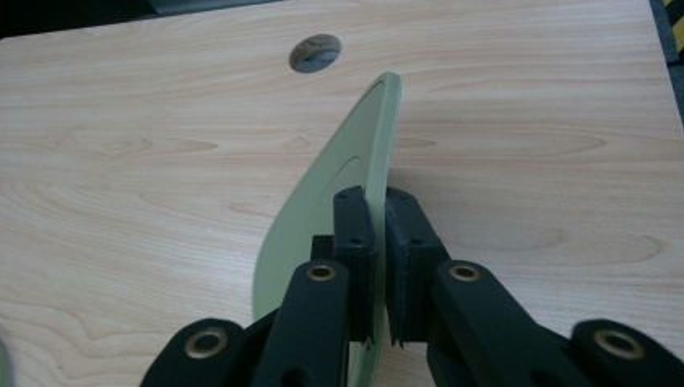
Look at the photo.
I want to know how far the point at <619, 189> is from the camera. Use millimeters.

Somewhere near 193 millimeters.

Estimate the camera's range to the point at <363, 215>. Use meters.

I'd say 0.091 meters.

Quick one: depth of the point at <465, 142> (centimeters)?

About 23.3 centimeters from the camera.

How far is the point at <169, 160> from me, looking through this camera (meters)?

Estimated at 0.301 meters.

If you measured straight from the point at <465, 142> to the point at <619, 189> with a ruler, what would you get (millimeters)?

It comes to 88 millimeters.

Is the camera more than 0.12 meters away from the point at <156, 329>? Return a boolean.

True

